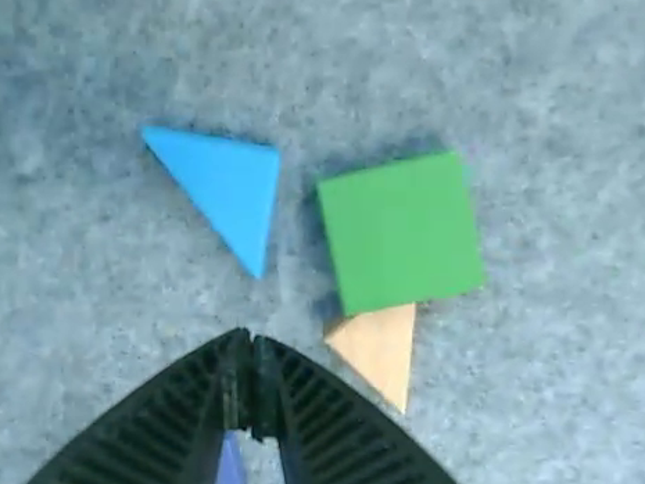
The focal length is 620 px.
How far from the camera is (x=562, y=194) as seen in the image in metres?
0.165

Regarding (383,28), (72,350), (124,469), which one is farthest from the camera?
(72,350)

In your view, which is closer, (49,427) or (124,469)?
(124,469)

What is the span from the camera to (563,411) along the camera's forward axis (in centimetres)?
19.0

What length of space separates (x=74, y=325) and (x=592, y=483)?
0.538 feet

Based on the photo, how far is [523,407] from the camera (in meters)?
0.189

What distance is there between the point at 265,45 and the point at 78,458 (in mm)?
103

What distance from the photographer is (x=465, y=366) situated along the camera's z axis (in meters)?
0.184

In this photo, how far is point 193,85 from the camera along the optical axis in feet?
0.504

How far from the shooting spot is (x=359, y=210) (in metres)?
0.155

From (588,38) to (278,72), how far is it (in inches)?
2.95

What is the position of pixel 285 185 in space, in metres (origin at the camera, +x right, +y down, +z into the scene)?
(-0.010, -0.015, 0.163)

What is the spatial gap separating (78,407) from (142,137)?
85mm

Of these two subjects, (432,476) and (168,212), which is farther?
(168,212)

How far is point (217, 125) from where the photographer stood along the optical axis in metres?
0.157

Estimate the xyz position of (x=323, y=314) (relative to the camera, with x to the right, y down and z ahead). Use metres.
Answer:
(0.000, 0.020, 0.177)

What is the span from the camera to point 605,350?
0.183 meters

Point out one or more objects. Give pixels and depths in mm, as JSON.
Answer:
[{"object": "light blue triangle", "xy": [226, 189], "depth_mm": 155}, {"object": "tan triangle", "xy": [379, 346], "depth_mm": 170}, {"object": "green square", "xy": [402, 230], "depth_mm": 155}]
